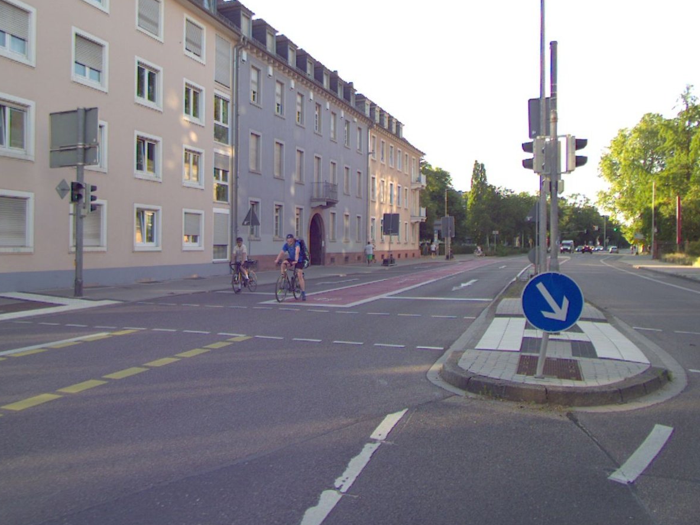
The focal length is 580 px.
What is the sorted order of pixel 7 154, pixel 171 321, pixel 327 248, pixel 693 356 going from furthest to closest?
pixel 327 248 > pixel 7 154 > pixel 171 321 > pixel 693 356

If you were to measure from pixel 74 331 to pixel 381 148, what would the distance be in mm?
46112

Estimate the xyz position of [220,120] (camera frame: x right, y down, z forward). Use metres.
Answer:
(-6.18, -6.48, 26.98)

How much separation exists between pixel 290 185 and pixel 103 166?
53.2 feet

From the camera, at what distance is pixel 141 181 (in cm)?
2123

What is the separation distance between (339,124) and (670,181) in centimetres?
5890

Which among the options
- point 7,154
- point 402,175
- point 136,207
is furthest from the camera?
point 402,175

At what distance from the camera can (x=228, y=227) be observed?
27790mm

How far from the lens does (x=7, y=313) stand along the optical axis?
11.4 metres

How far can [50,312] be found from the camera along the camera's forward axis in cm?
1148

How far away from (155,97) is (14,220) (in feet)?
27.0

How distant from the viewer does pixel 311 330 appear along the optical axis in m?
9.38

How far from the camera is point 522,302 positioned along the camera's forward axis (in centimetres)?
619

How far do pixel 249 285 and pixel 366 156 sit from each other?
30324mm

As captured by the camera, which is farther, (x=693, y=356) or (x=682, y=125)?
(x=682, y=125)

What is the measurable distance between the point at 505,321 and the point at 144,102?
53.9 ft

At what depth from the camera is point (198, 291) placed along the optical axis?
16.6 metres

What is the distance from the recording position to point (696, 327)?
1121cm

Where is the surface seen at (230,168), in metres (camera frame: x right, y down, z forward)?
(-5.85, -4.40, 27.68)

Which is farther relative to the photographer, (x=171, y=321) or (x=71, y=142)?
(x=71, y=142)

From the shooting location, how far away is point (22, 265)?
15993 millimetres

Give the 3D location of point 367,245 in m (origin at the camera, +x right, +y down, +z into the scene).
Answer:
(1.16, -1.24, 43.09)

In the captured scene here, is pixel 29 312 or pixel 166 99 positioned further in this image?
pixel 166 99
